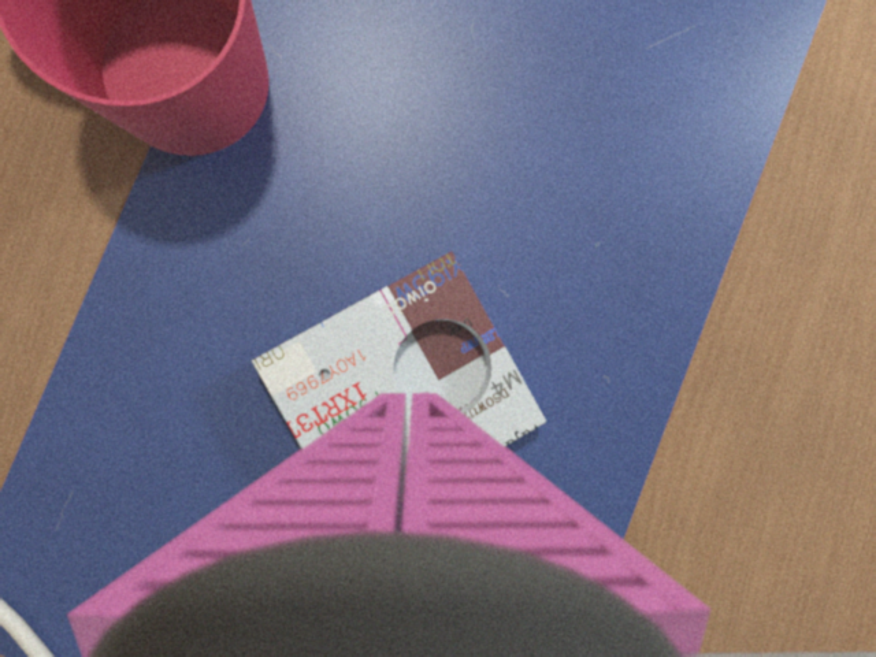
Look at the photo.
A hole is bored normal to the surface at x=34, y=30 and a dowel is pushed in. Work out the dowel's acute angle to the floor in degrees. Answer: Approximately 4°
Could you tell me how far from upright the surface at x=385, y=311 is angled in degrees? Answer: Approximately 90°
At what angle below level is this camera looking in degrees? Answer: Approximately 84°
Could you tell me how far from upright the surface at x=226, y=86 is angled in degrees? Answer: Approximately 4°
